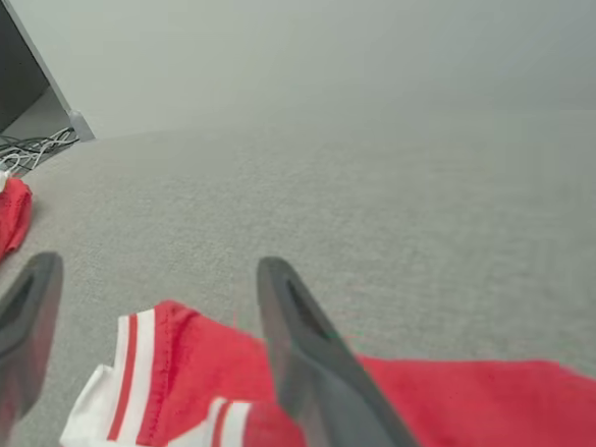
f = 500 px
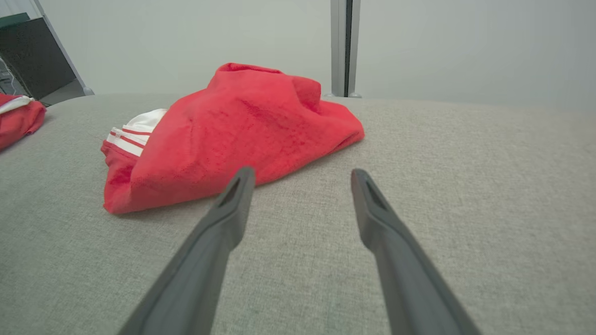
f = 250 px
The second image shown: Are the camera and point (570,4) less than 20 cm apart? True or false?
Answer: False.
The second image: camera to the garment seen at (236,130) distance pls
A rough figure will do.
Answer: ~21 cm.
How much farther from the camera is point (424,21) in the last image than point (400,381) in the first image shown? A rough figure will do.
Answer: 37 cm.
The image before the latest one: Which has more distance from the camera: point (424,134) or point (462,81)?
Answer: Point (462,81).
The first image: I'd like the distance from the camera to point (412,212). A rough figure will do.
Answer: ~27 cm.
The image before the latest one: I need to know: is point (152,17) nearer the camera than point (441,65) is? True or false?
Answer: False.
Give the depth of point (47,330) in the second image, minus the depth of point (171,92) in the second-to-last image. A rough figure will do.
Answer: -68 cm.
